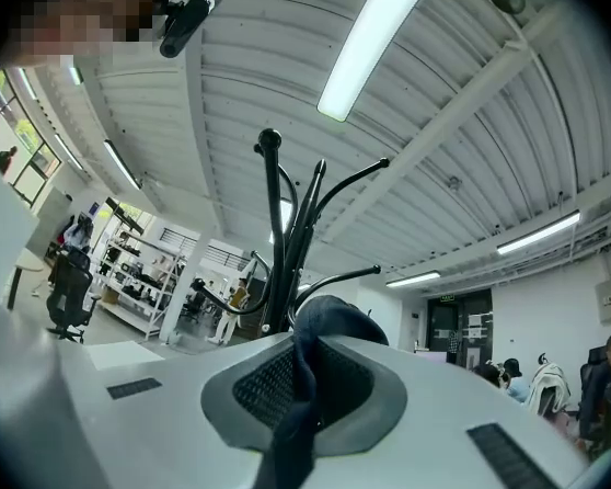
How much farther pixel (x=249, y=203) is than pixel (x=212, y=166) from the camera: 0.6 m.
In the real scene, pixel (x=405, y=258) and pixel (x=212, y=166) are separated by 3.7 m, point to point.
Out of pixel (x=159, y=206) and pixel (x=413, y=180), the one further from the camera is pixel (x=159, y=206).
